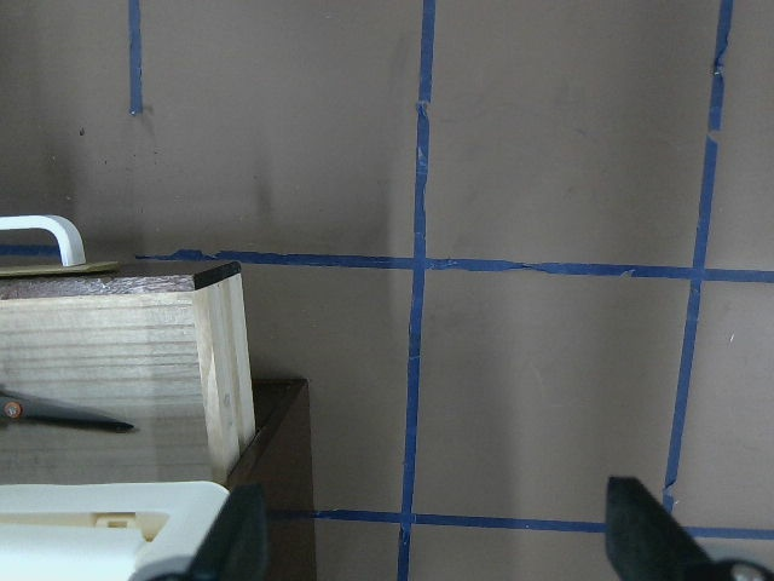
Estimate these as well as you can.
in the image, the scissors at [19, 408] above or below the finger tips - Above
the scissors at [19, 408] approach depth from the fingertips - 0.22m
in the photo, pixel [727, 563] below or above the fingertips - Below
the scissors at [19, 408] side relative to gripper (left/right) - Left
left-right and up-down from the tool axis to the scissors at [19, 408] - 0.27m left, 0.05m down
